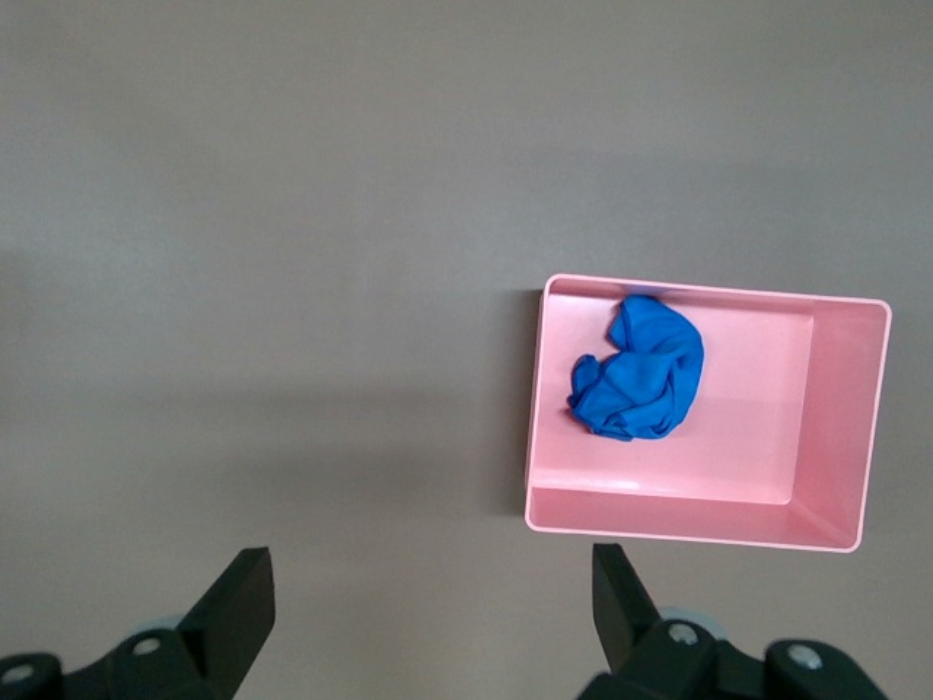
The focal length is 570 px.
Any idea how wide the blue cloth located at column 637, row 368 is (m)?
0.099 meters wide.

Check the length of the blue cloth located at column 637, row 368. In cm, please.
Approximately 15.3 centimeters.

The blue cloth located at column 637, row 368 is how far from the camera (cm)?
Somewhere near 58.5 centimeters.

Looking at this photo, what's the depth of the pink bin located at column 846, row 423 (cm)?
I'd say 56.2 centimeters.

